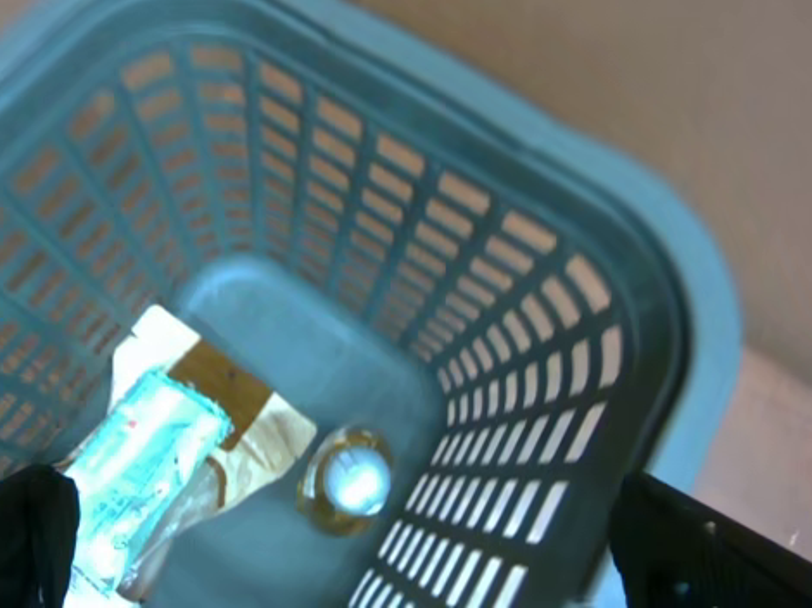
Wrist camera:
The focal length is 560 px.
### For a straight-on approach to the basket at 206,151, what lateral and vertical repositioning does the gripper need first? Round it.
left: 8 centimeters, up: 0 centimeters

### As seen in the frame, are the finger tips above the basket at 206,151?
no

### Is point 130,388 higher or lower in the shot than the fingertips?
higher

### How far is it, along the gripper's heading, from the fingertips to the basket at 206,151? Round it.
27 centimeters

